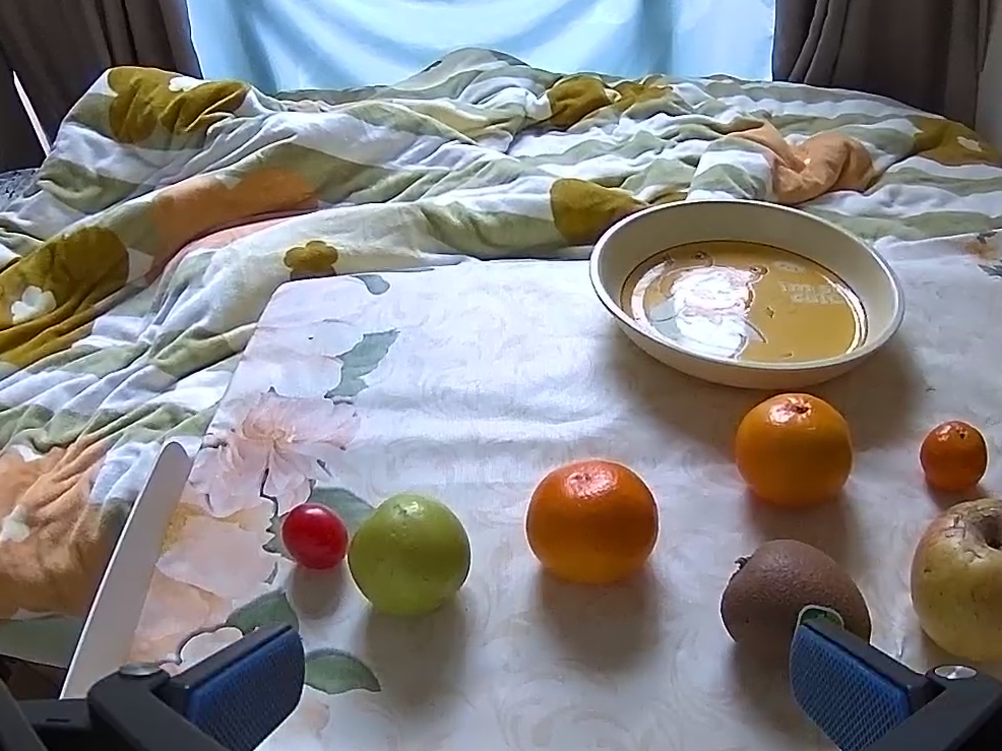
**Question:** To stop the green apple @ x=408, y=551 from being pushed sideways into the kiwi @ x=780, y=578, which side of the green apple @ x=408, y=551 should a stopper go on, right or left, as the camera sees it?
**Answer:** Right.

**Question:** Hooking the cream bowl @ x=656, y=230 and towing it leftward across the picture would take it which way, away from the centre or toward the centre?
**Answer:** Toward the centre.

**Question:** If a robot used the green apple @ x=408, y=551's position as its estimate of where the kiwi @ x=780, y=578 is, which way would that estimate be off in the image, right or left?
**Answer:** Left.

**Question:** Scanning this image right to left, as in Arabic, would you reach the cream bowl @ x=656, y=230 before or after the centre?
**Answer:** Before.

